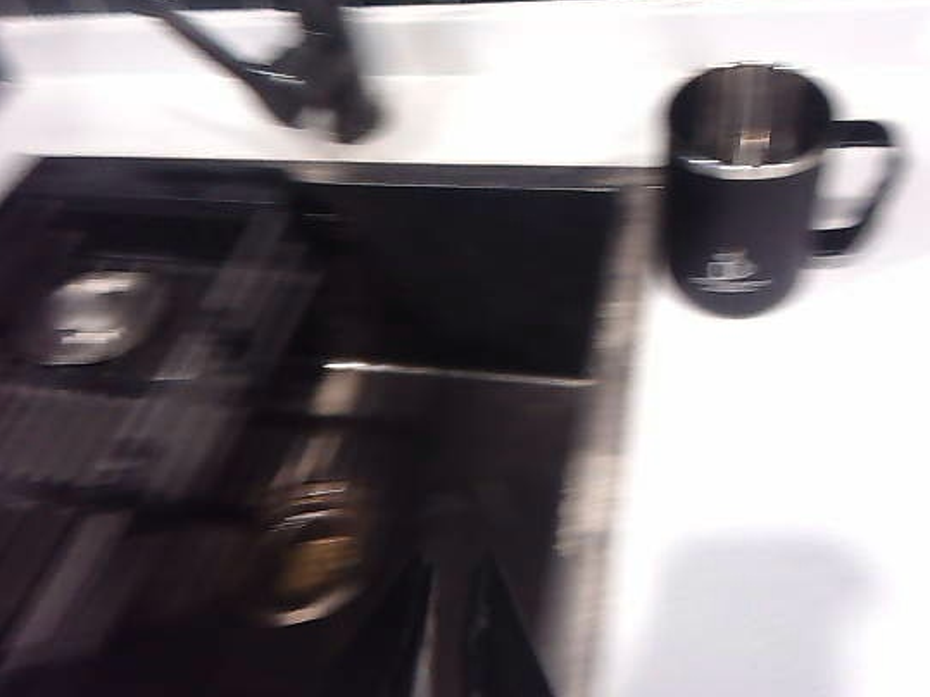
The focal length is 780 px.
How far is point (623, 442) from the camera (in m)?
0.383
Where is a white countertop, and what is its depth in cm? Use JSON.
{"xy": [868, 439], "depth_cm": 37.0}
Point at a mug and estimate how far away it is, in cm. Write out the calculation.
Pixel: (747, 188)
Edge pixels: (686, 296), (818, 87)
Size in pixels = √((818 - 686)² + (296 - 87)²) = 247 px
Real size ≈ 12.3 cm
Distance = focal length × real size / size in pixels = 780 × 12.3 / 247 = 38.8 cm
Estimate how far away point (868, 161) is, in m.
0.498
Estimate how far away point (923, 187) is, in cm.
47.5
